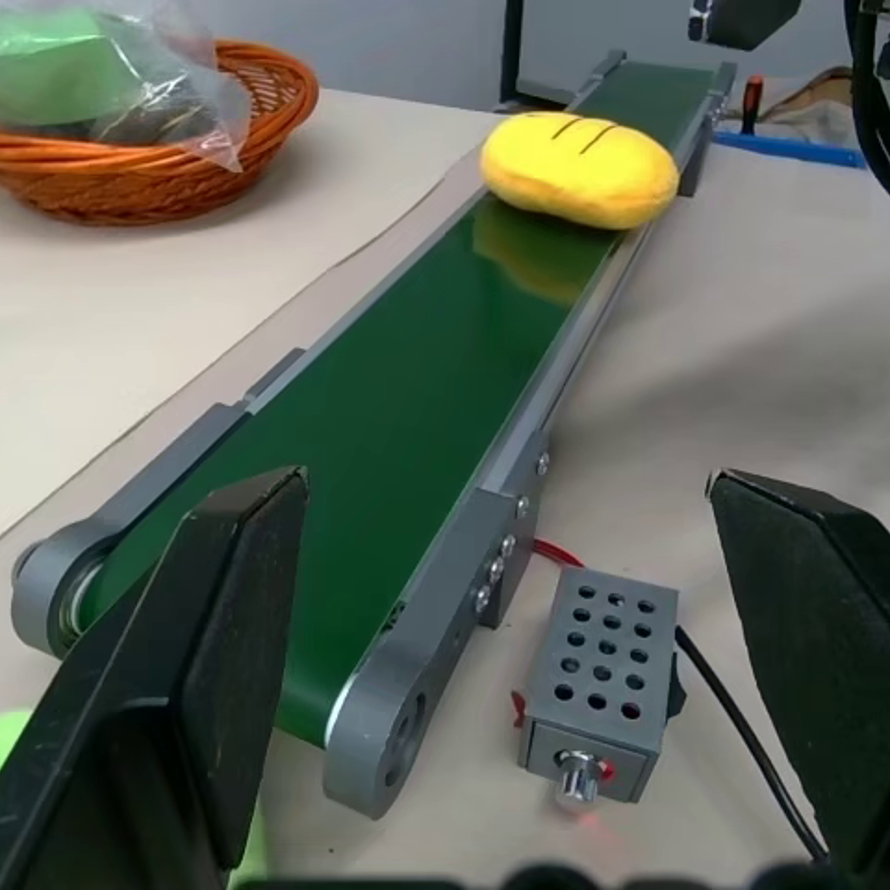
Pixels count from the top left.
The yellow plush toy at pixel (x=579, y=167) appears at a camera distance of 34.9 cm.
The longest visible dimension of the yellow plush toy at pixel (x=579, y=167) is 9.9 cm.
